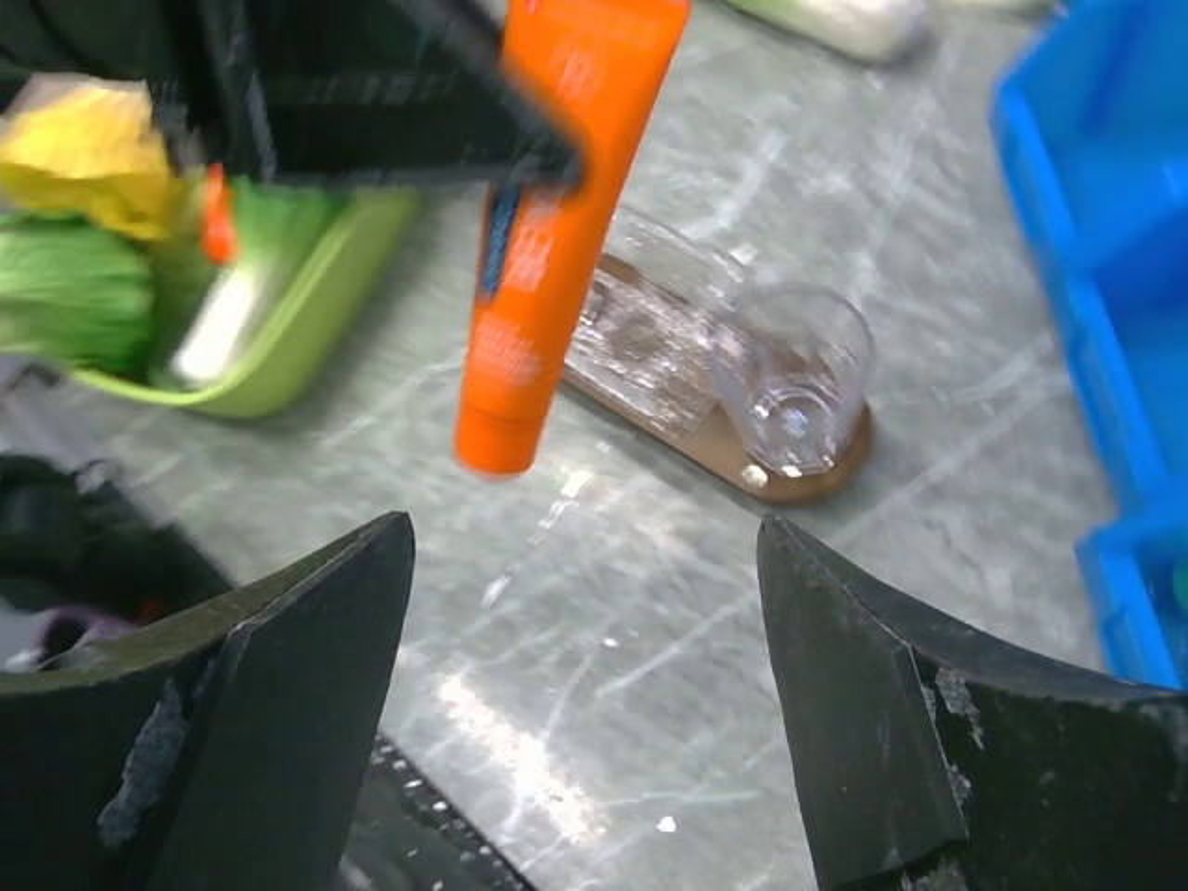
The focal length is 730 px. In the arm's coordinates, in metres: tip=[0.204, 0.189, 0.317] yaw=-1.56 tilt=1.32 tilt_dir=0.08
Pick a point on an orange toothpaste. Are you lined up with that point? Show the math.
Orange toothpaste: at (596, 56)
Where the gripper would land if lowered vertically: (749, 693)
Gap right in the picture ≈ 0.007 m (as if seen from straight overhead; perspective puts the point's pixel left of the landing spot)
Gap up in the picture ≈ 0.115 m
Picture right, in the arm's axes = (cos(yaw), sin(yaw)) = (cos(-1.56), sin(-1.56)) = (0.011, -1.000)
Picture up, in the arm's axes = (-sin(yaw), cos(yaw)) = (1.000, 0.011)
Move = gap right × picture right + gap up × picture up = 0.007 × (0.011, -1.000) + 0.115 × (1.000, 0.011) = (0.115, -0.006) m
New position = tip + move = (0.204, 0.189) + (0.115, -0.006) = (0.319, 0.183) m
Distance to move = √(0.115² + (-0.006)²) = 0.115 m
Lined up (within 0.02 m)? 0.115 ≥ 0.02, so no
